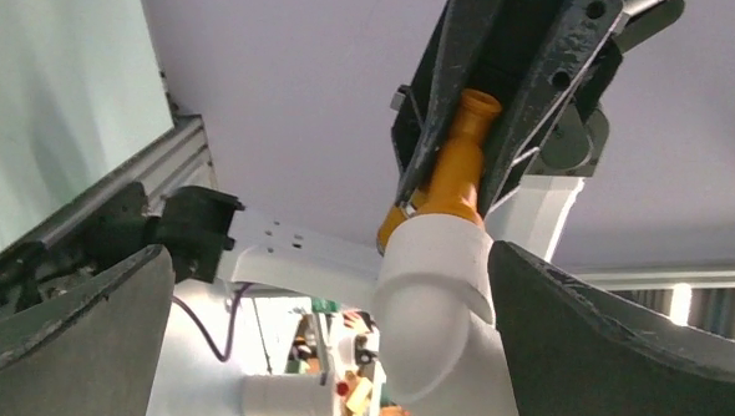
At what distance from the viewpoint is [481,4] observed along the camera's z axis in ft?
0.770

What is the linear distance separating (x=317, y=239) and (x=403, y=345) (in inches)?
15.34

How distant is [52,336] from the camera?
0.083 metres

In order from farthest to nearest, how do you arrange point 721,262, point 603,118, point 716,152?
point 721,262
point 716,152
point 603,118

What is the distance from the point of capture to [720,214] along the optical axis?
0.783 meters

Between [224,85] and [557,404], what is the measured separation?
0.742 m

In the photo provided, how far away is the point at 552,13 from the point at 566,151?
0.125 meters

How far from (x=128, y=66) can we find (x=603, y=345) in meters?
0.648

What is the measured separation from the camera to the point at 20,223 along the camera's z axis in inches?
17.32

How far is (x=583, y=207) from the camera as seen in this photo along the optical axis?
79.5cm

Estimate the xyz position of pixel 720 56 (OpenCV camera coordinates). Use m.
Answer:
(0.440, -0.190, 0.684)

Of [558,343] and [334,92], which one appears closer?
[558,343]

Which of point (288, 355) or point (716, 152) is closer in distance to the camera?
point (716, 152)

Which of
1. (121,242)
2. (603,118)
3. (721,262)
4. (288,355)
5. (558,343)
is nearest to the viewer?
(558,343)

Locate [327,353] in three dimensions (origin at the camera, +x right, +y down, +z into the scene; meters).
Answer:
(-0.112, 0.389, 1.451)

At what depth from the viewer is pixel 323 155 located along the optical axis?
2.656 ft

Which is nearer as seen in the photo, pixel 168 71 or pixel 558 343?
pixel 558 343

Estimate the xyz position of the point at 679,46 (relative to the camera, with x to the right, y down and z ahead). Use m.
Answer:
(0.388, -0.202, 0.679)

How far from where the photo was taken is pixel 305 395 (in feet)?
2.905

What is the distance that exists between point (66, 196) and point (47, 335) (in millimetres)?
484

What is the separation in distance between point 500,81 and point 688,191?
2.113 ft

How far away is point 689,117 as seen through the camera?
72.3 cm

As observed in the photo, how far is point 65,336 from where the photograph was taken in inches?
3.41
